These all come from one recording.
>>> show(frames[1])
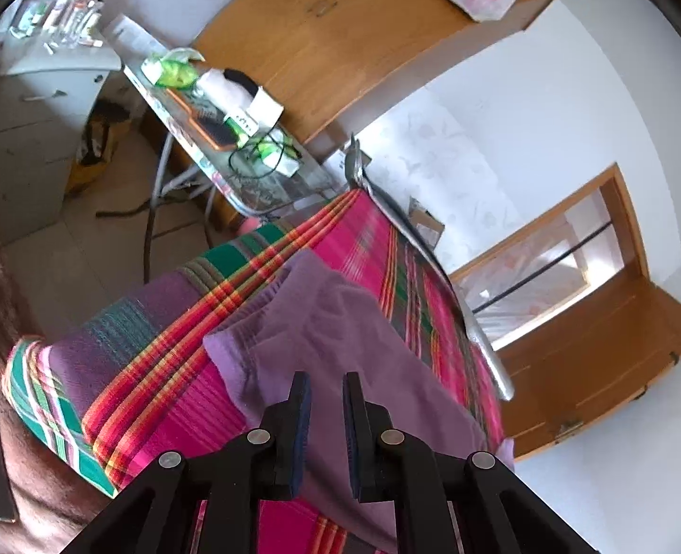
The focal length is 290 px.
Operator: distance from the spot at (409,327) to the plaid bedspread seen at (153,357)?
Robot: 14.5 inches.
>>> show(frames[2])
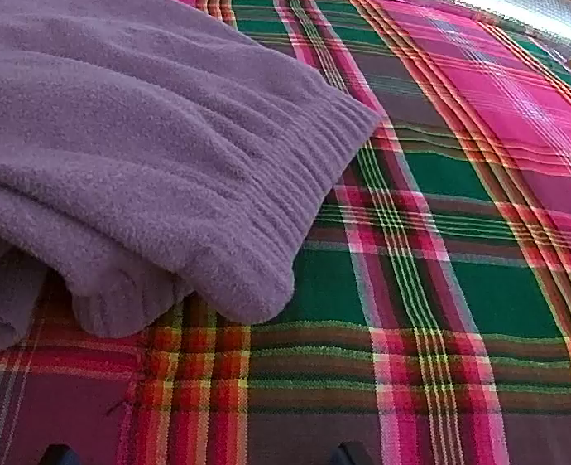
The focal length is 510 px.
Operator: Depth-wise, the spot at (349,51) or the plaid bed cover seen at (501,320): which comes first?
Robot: The plaid bed cover seen at (501,320).
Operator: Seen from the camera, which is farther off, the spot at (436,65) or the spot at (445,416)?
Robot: The spot at (436,65).
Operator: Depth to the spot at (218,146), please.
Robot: 5.8 inches.
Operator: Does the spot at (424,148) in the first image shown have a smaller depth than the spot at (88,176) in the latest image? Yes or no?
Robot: No.
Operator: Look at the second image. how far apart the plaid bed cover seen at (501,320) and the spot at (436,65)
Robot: 9.6 inches.
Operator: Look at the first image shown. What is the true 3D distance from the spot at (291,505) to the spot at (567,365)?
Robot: 74.5 inches.
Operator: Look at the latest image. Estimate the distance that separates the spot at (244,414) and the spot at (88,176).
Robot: 2.8 inches.
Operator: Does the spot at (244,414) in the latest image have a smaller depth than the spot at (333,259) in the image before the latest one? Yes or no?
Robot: Yes.
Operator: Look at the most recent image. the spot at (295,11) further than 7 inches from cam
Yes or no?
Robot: Yes.
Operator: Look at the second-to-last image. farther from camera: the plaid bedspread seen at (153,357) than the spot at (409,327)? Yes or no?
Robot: No.
